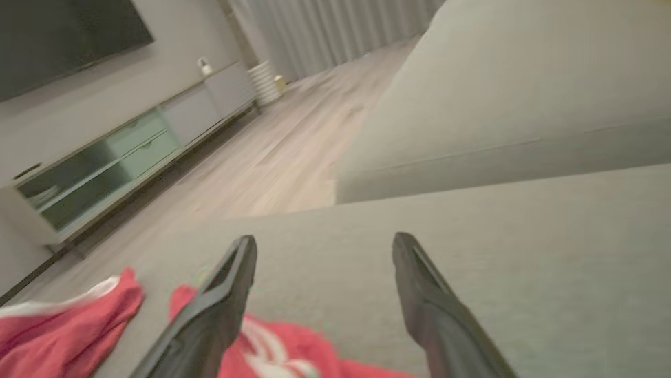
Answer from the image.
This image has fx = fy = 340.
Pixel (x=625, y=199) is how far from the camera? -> roughly 0.22 metres
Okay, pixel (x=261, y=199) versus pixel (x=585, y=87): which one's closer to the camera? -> pixel (x=585, y=87)
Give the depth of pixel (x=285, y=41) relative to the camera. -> roughly 3.83 metres
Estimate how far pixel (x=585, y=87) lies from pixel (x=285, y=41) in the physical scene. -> roughly 3.82 metres
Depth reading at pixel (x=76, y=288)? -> roughly 1.44 metres
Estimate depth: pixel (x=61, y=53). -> roughly 2.02 metres
